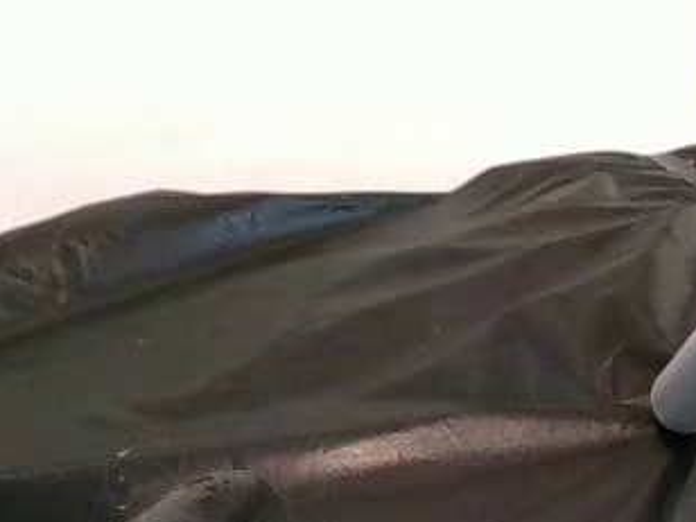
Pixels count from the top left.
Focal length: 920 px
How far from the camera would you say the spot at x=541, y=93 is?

Roughly 22.2 inches.

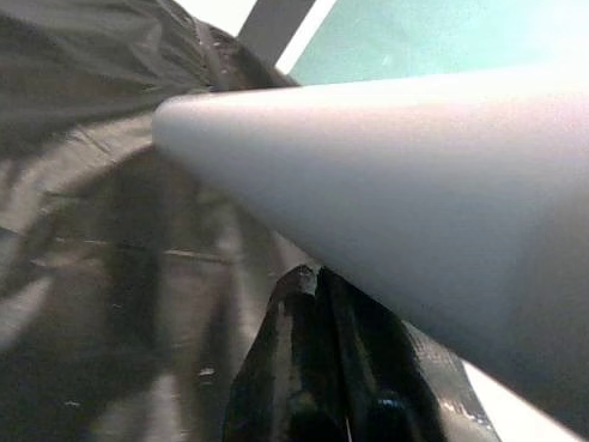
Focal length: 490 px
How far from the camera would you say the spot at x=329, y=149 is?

Roughly 2.9 inches.

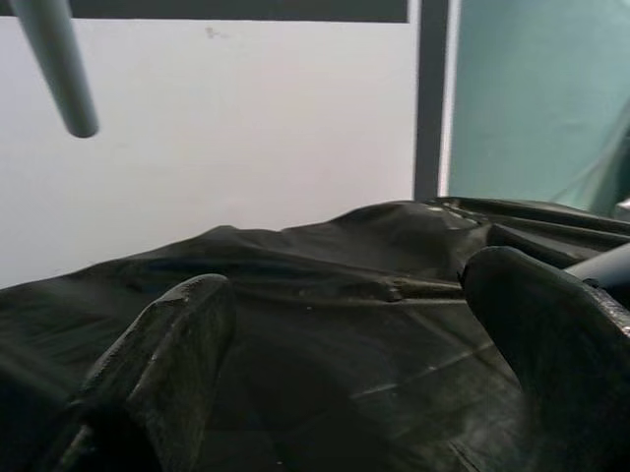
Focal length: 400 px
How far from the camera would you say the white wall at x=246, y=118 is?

Roughly 20.8 inches.

